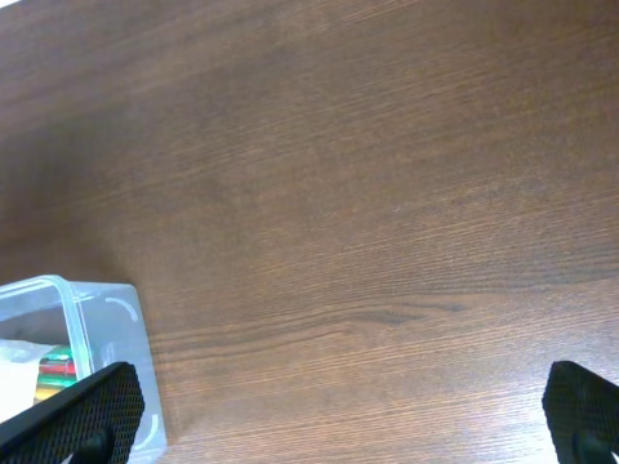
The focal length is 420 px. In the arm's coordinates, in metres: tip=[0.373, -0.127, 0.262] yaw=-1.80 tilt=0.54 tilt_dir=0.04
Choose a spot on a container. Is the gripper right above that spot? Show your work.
Container: at (110, 324)
Where the gripper would land: (387, 300)
Error right in the picture ≈ -0.226 m
Error up in the picture ≈ -0.021 m
Picture right, in the arm's axes = (cos(yaw), sin(yaw)) = (cos(-1.80), sin(-1.80)) = (-0.227, -0.974)
Picture up, in the arm's axes = (-sin(yaw), cos(yaw)) = (0.974, -0.227)
Move = error right × picture right + error up × picture up = -0.226 × (-0.227, -0.974) + (-0.021) × (0.974, -0.227) = (0.031, 0.225) m
New position = tip + move = (0.373, -0.127) + (0.031, 0.225) = (0.404, 0.098) m
Distance to move = √(0.031² + 0.225²) = 0.227 m
Lined up (within 0.02 m)? 0.227 ≥ 0.02, so no
